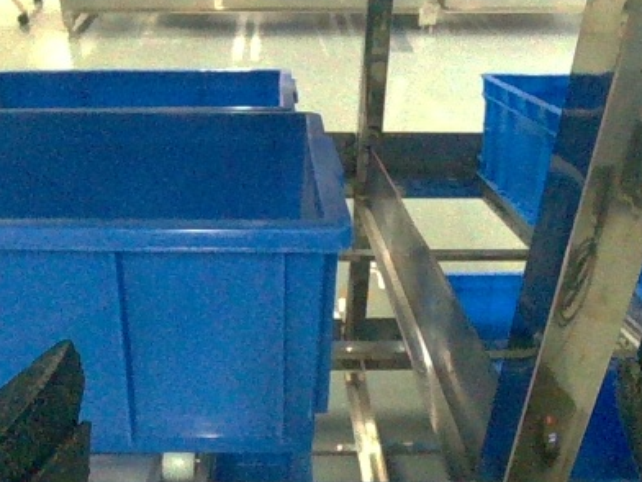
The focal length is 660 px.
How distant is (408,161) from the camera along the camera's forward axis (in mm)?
1066

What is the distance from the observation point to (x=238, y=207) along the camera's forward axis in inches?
27.80

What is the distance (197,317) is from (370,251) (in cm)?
56.7

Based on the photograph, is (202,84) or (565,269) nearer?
(565,269)

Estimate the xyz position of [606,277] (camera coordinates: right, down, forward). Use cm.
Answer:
(13.0, 1.7, 30.7)

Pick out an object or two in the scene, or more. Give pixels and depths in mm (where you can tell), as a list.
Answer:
- steel shelf (614, 202)
- dark blue crate (59, 266): 382 mm

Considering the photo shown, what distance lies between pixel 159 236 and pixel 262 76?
65.3 centimetres

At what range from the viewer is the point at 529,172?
34.66 inches

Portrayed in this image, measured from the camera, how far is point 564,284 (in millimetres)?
309

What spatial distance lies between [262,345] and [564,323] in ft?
0.59

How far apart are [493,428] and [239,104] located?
2.286ft

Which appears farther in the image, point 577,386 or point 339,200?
point 339,200

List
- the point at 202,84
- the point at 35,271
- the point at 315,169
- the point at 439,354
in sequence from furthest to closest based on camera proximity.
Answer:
1. the point at 202,84
2. the point at 439,354
3. the point at 315,169
4. the point at 35,271

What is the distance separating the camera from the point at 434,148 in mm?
1068

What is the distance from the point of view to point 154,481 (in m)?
0.46

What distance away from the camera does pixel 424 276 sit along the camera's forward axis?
2.212ft

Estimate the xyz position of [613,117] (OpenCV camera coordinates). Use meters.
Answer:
(0.116, -0.049, 0.264)

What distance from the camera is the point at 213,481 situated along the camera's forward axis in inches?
18.26
